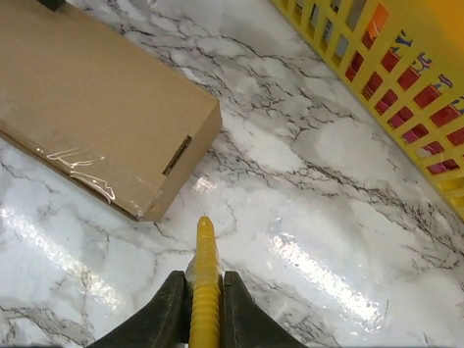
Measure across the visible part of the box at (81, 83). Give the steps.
Real size ≈ 9.8 cm
Endpoints: (34, 156), (115, 33)
Size in the image = √((115 - 34)² + (156 - 33)²) = 147 px
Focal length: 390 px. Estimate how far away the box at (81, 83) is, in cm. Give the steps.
Distance from the camera = focal length · real size / size in the image = 390 · 9.8 / 147 = 26.0 cm
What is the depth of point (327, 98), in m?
0.302
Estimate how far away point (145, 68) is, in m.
0.254
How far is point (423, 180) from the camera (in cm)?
29.7
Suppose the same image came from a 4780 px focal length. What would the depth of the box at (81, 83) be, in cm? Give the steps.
Distance from the camera = focal length · real size / size in the image = 4780 · 9.8 / 147 = 318.7 cm
